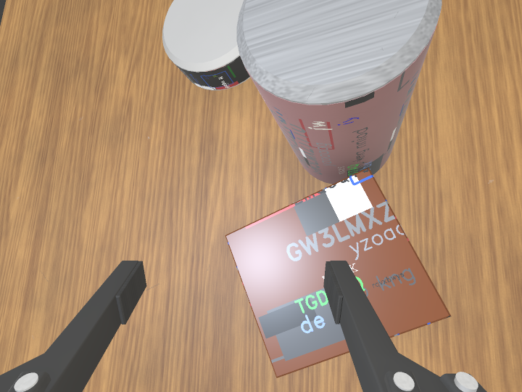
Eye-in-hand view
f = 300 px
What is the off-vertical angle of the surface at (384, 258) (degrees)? ~90°
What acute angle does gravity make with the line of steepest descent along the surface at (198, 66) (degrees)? ~47°
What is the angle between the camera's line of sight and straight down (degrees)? ~20°
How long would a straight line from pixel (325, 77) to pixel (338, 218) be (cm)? ~7.5 centimetres
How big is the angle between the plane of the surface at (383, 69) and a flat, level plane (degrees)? ~45°
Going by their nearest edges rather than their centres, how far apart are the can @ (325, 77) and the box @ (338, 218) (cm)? ~0.6 centimetres
